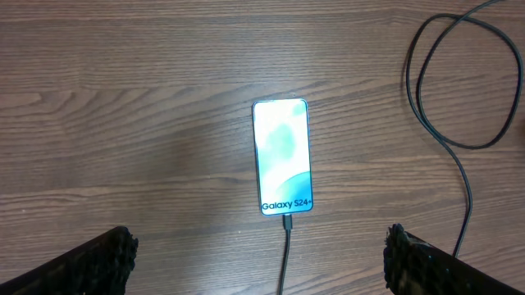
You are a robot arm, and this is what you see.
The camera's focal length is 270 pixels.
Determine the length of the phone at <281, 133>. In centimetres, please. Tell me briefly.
At full length, the phone at <281, 133> measures close to 15.7 cm.

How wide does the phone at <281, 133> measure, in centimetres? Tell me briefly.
The real-world width of the phone at <281, 133> is close to 7.6 cm.

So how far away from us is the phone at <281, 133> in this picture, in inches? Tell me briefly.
Measured from the camera, the phone at <281, 133> is 14.4 in away.

